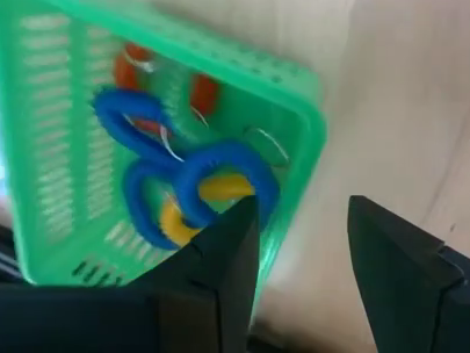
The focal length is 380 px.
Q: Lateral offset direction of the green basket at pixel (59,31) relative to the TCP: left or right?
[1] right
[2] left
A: 2
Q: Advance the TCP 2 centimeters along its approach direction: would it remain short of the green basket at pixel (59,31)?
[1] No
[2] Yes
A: 2
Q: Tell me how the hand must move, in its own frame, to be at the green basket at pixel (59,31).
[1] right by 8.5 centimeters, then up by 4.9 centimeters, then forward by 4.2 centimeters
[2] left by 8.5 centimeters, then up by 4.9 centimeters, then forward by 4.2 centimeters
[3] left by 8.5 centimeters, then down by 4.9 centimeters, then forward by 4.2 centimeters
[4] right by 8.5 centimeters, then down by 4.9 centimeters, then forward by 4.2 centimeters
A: 2
